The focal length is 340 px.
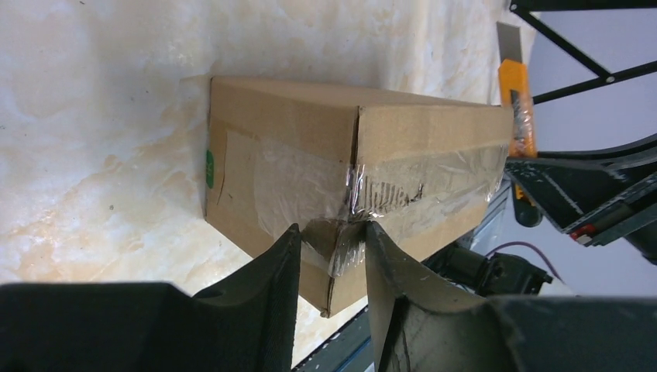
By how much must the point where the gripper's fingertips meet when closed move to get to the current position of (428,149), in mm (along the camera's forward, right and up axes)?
(15, 47, 37)

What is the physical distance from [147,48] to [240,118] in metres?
0.06

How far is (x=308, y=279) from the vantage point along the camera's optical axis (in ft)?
0.50

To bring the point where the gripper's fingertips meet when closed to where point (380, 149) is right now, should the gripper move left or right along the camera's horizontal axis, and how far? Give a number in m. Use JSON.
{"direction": "right", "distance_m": 0.019}

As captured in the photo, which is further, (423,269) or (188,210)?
(188,210)

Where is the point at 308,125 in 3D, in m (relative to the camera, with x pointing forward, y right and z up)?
(0.141, -0.011, 0.026)

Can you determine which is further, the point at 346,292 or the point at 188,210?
the point at 188,210

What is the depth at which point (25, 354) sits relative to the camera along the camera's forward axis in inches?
1.16

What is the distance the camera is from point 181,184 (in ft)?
0.67

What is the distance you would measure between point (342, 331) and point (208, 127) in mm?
310

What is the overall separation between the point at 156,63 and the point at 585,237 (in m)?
0.34

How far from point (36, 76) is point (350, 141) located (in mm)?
138

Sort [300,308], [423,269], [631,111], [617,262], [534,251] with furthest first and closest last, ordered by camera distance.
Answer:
[534,251]
[617,262]
[631,111]
[300,308]
[423,269]

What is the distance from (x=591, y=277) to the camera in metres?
0.73

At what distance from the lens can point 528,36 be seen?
1.938 feet

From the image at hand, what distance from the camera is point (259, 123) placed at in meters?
0.17

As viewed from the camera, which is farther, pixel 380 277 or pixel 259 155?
pixel 259 155

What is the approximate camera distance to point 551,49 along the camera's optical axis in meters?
0.63

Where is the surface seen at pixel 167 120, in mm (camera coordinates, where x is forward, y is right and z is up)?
(188, -94, 37)

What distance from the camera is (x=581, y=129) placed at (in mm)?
656

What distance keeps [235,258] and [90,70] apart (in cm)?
15.2

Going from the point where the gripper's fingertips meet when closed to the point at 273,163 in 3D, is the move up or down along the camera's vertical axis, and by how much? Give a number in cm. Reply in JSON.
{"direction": "up", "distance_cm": 3.0}

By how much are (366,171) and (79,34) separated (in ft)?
0.47

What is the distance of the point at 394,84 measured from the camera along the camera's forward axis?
33.6 centimetres

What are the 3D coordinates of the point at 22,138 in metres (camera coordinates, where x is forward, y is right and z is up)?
(0.145, -0.137, 0.021)

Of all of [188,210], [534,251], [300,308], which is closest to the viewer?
[188,210]

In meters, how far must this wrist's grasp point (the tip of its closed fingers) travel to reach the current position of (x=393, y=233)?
0.03
